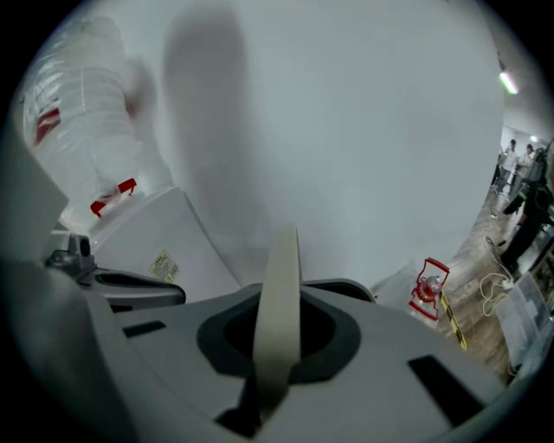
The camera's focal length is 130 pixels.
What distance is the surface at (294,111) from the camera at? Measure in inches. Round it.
Roughly 8 in from the viewpoint.
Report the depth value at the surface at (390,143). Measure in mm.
Somewhere near 200 mm.
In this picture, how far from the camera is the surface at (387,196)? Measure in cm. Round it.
I'd estimate 27 cm.
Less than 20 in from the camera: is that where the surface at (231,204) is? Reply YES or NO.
YES
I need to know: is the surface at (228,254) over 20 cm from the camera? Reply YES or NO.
YES
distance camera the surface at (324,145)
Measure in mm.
Approximately 223 mm.
